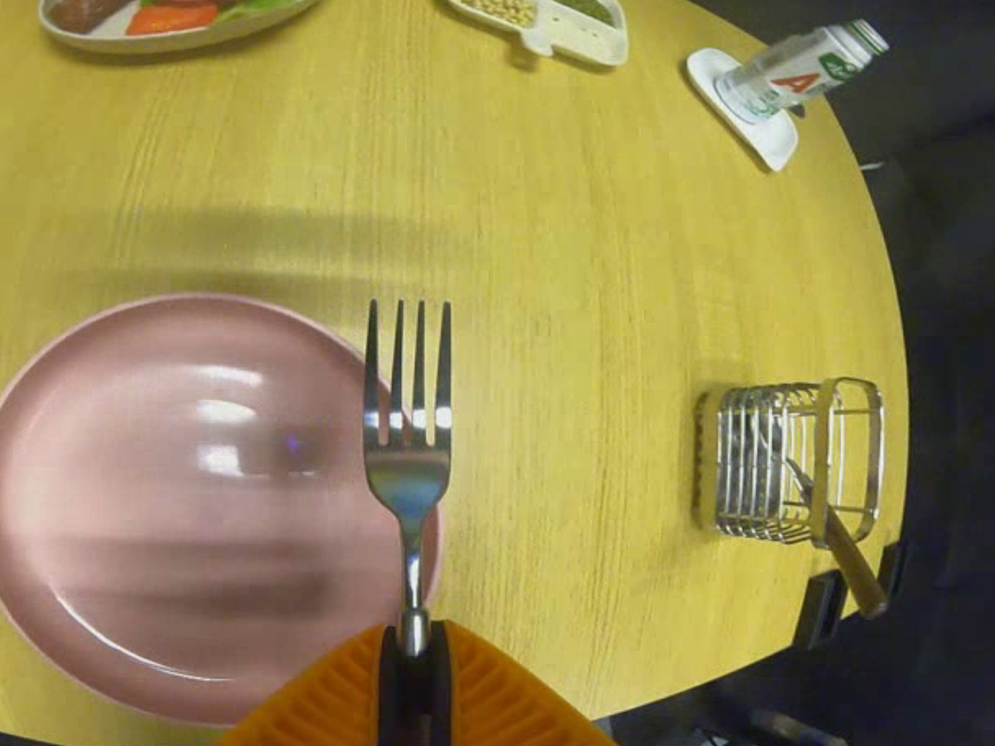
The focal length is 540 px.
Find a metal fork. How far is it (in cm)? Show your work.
Position in the image: (410, 497)
Edges: (368, 479), (448, 479)
Apparent size = 448 - 368 = 80 px
Real size ≈ 2.1 cm
Depth = focal length * real size / apparent size = 540 * 2.1 / 80 = 14.2 cm
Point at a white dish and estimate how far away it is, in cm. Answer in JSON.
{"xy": [577, 35], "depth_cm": 29.4}
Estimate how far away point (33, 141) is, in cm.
19.8
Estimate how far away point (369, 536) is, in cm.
23.8
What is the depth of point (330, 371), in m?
0.224
